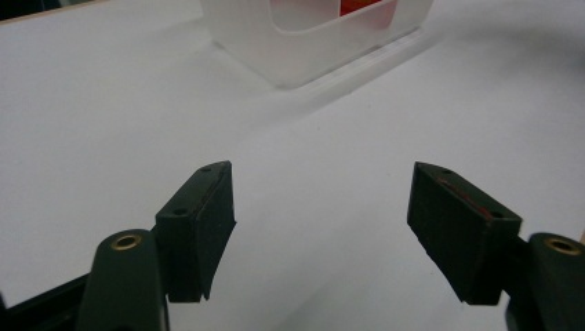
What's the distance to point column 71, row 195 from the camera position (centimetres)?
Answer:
About 17.7 centimetres from the camera.
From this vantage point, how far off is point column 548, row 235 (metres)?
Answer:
Its depth is about 0.067 metres.
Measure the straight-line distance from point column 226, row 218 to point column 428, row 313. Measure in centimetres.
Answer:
It's about 10.9 centimetres.
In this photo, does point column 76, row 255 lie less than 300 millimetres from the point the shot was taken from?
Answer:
yes
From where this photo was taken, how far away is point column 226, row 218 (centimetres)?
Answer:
Looks like 9.4 centimetres.
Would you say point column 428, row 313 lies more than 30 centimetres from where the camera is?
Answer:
no
